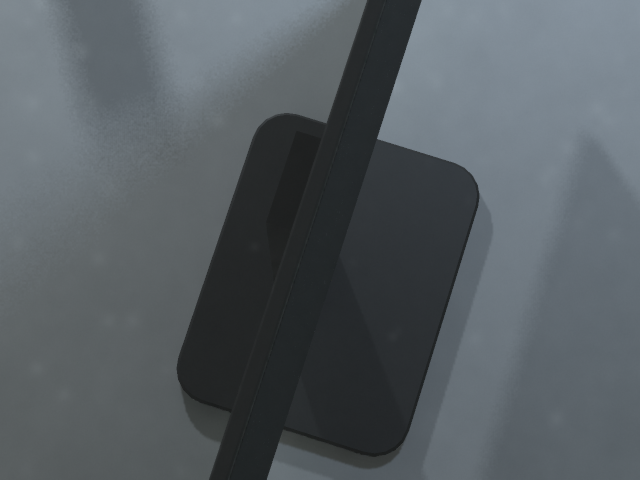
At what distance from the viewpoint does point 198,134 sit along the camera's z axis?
1.228m

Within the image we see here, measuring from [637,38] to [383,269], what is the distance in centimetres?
25.8

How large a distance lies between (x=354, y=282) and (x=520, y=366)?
13.2 cm

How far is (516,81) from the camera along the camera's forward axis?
1.237m

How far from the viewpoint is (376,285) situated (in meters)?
1.195

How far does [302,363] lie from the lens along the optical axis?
1.084 metres

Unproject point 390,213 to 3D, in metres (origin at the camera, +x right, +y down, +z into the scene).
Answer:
(0.050, -0.019, 1.206)

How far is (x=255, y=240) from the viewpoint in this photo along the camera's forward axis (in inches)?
47.31

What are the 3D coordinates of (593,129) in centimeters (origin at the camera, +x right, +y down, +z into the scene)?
(20.0, -8.1, 122.9)

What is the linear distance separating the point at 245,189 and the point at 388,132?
113 millimetres

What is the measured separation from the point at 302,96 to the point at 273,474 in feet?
0.904

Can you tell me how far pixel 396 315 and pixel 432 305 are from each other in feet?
0.087

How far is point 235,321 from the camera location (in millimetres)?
1190

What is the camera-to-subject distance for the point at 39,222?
1.214 m

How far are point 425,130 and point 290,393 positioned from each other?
268 millimetres

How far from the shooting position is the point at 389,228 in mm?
1204

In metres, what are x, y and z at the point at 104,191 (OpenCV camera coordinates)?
(-0.156, -0.035, 1.219)

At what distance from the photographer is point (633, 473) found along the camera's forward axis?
117.9cm
